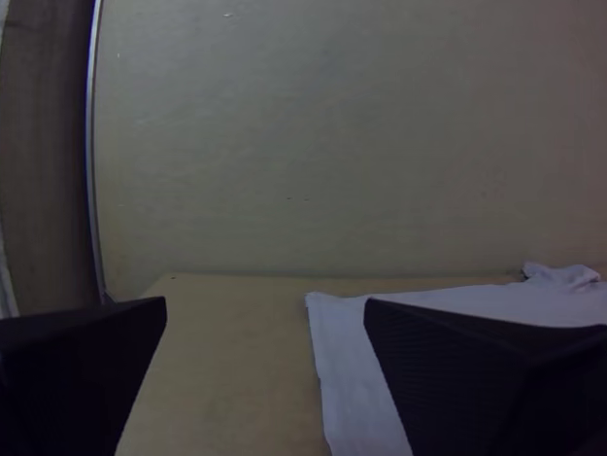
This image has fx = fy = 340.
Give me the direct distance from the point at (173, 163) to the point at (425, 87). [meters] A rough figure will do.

Approximately 0.47 meters

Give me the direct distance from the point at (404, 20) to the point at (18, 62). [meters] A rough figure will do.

Approximately 0.66 meters

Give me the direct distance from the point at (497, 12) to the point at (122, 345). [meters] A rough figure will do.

Approximately 0.76 meters

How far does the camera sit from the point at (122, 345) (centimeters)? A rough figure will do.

Approximately 7 centimeters

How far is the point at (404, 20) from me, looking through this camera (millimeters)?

Approximately 497 millimeters

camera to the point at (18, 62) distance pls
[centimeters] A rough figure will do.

Approximately 33 centimeters

